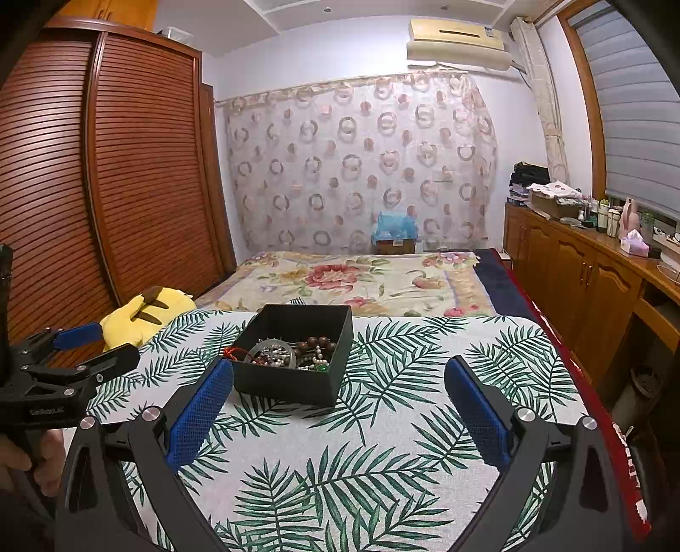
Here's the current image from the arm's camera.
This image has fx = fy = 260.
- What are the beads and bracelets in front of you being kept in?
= An open black box.
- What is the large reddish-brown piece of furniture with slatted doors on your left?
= A wardrobe.
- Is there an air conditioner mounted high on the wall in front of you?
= Yes, there is an air conditioner high on the far wall.
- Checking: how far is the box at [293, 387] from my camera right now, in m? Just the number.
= 0.25
